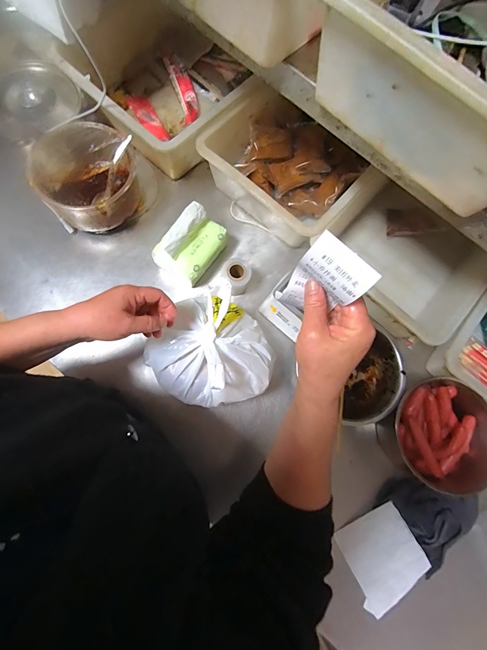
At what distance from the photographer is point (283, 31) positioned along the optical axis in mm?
337

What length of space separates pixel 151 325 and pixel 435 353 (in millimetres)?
517

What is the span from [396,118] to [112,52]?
694 mm

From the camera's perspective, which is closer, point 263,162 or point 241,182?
point 241,182

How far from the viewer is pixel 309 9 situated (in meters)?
0.333

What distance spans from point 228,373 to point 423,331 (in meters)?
0.337

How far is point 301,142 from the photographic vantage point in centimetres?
63.2

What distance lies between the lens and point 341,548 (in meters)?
0.516

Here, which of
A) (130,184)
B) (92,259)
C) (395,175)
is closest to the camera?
(395,175)

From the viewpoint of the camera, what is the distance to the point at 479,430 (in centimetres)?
55.4

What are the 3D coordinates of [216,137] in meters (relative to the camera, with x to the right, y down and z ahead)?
(-0.049, -0.344, 0.577)

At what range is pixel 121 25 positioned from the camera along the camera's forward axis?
65.4 centimetres

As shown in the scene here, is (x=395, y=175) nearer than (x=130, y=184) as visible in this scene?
Yes

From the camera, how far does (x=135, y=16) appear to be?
651 millimetres

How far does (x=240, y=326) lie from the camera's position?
50.1cm

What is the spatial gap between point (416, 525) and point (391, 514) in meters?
0.040

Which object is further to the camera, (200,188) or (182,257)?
(200,188)

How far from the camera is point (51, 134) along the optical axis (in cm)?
55.6

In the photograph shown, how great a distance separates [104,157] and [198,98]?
0.280 m

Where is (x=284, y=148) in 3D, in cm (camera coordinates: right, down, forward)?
(8.2, -35.5, 63.1)

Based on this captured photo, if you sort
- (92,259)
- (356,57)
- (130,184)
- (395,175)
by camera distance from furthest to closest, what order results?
(92,259)
(130,184)
(395,175)
(356,57)

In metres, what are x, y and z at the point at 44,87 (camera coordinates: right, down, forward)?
(-0.366, -0.437, 0.579)

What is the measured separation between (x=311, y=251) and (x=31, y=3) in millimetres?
653
